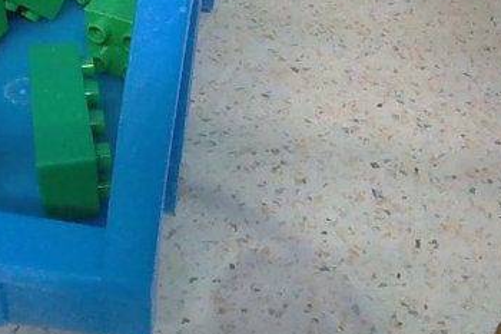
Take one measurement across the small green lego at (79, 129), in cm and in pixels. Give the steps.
Real size ≈ 2.5 cm
Opposite edges: (35, 133), (105, 128)
Size in the image = √((105 - 35)² + (133 - 128)²) = 70 px
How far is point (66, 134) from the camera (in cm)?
18.7
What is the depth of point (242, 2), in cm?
31.5
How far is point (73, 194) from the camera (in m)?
0.19
